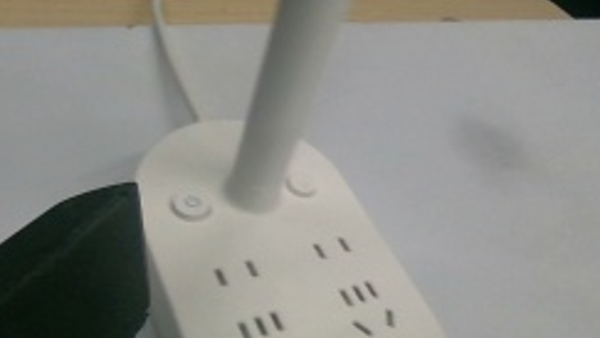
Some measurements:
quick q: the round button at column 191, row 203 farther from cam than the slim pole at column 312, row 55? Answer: Yes.
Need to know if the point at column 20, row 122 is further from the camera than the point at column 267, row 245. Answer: Yes.
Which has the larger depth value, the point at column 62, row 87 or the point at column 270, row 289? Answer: Looking at the point at column 62, row 87 and the point at column 270, row 289, the one further back is the point at column 62, row 87.
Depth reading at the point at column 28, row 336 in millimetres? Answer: The camera is separated from the point at column 28, row 336 by 64 millimeters.
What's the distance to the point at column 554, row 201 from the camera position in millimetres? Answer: The point at column 554, row 201 has a depth from the camera of 352 millimeters.
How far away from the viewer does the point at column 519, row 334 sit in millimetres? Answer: Judging by eye, the point at column 519, row 334 is 265 millimeters from the camera.
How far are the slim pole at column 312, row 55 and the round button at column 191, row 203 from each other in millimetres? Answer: Taking depth into account, the slim pole at column 312, row 55 and the round button at column 191, row 203 are 85 millimeters apart.
